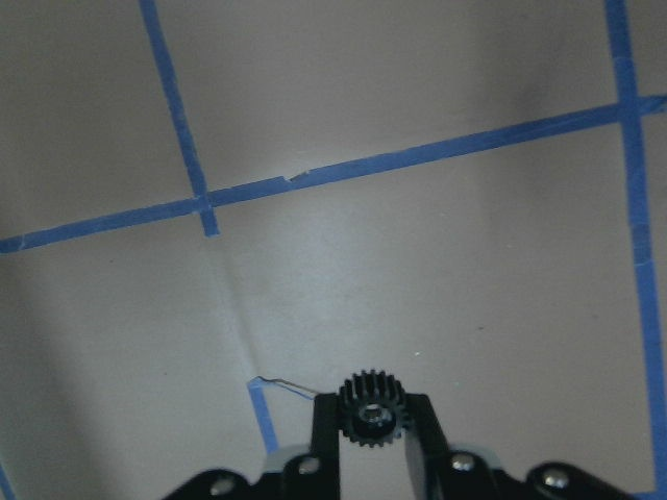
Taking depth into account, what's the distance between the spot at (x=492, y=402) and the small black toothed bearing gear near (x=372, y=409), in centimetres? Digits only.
19.2
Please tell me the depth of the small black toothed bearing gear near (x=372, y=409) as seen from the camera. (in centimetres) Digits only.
14.3
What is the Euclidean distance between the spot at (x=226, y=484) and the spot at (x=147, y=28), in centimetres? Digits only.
26.8
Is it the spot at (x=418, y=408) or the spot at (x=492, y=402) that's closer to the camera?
spot at (x=418, y=408)
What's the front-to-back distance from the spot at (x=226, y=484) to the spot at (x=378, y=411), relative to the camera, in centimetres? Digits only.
3.7
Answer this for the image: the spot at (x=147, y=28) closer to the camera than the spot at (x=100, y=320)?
Yep
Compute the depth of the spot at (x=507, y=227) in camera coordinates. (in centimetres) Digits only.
27.8
